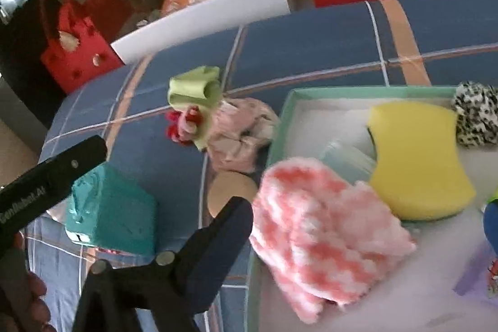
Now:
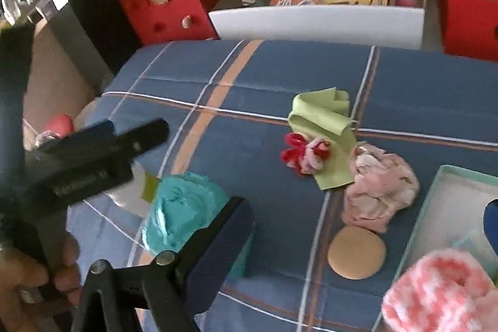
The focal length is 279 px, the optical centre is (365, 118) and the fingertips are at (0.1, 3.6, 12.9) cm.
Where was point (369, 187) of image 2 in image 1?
[223, 128]
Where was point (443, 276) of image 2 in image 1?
[285, 184]
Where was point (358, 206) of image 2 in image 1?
[222, 151]
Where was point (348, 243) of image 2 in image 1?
[221, 190]
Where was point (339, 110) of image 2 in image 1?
[209, 81]
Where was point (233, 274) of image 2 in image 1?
[144, 250]
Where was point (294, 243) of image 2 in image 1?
[185, 208]
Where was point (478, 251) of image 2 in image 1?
[342, 160]
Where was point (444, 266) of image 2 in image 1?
[292, 177]
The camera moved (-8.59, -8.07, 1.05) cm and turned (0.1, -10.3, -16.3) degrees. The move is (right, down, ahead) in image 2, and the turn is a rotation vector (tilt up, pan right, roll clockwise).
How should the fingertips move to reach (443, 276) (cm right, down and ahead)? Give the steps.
Match in image 1: (285, 184)
Lens distortion: too large to triangulate
Depth by eye ≈ 16.7 cm
Right of the camera ≈ 5.4 cm
Down from the camera ≈ 11.1 cm
From the fingertips = (right, down, depth) - fingertips = (5.4, 11.1, 16.7) - (0.1, 3.6, 12.9) = (5.3, 7.5, 3.8) cm
Is that point where the fingertips would close? no
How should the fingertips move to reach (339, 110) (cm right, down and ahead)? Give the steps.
Match in image 1: (209, 81)
Lens distortion: too large to triangulate
Depth by eye ≈ 32.1 cm
Right of the camera = (x - centre x) · depth / focal length = (339 - 365) · 32.1 / 279 = -3.0 cm
Down from the camera = (y - centre y) · depth / focal length = (110 - 118) · 32.1 / 279 = -0.9 cm
From the fingertips = (right, down, depth) - fingertips = (-3.0, -0.9, 32.1) - (0.1, 3.6, 12.9) = (-3.1, -4.5, 19.2) cm
Is that point where the fingertips would close? no
